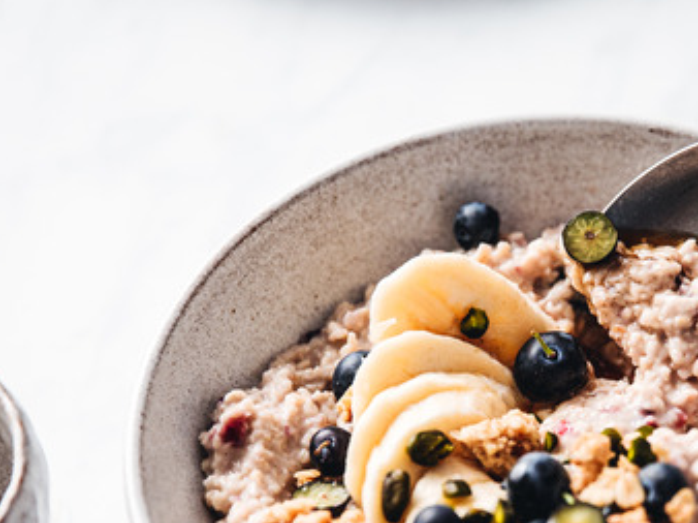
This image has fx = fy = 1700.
The z-distance from the camera to the banana slice at (451,300) is 13.3 in.
distance from the oatmeal bowl at (562,468) to pixel (271,457) is roughly 2.5 in
The camera sees pixel (494,67) at a depth of 17.9 in.
Seen from the camera, the oatmeal bowl at (562,468) lies at a depth of 12.0 in.
